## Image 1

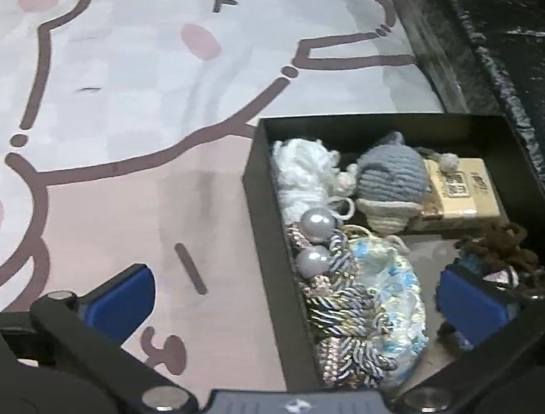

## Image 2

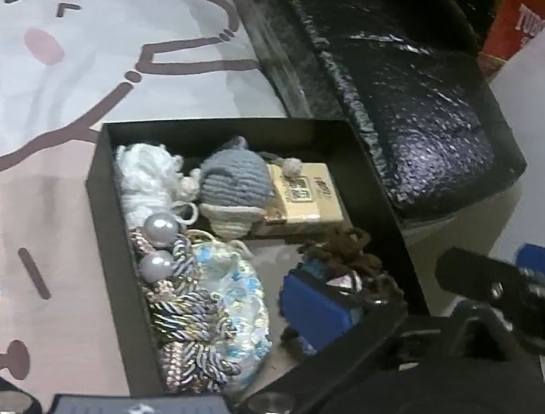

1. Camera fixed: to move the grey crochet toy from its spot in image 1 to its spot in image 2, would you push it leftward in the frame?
yes
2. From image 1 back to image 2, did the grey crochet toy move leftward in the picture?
yes
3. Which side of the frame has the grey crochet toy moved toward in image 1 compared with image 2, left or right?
right
